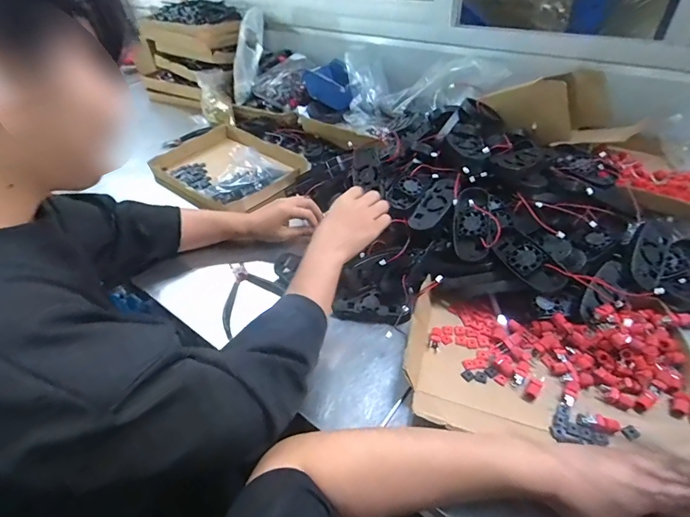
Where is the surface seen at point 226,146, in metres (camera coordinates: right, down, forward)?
(-0.304, -0.289, 0.991)

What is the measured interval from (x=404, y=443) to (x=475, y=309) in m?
0.247

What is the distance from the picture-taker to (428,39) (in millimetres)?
954

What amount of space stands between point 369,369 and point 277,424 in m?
0.145

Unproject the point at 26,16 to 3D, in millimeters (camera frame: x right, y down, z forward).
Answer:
(-215, -163, 259)

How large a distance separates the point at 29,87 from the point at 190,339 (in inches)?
14.54

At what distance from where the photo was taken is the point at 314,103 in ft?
3.420

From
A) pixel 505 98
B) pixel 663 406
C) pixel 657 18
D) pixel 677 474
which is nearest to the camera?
pixel 677 474

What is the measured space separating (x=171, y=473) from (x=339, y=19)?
1.158 metres

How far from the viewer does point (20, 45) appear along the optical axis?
10.51 inches

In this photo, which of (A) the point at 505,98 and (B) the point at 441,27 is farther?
(B) the point at 441,27

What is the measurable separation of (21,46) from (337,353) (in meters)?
0.428

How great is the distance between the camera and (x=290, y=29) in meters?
1.201

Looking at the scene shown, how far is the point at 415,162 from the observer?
67.9cm

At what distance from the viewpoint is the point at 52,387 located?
0.823ft

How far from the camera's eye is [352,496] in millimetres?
343

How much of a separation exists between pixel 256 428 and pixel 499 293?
1.224 ft

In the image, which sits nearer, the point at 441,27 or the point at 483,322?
the point at 483,322

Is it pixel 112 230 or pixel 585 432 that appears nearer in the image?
pixel 585 432

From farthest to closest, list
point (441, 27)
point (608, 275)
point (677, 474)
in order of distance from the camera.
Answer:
point (441, 27), point (608, 275), point (677, 474)

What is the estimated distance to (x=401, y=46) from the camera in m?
0.965

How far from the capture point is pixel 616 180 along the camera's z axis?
634 mm

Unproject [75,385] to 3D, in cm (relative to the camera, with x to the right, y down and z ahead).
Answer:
(-18.3, 8.6, 26.1)
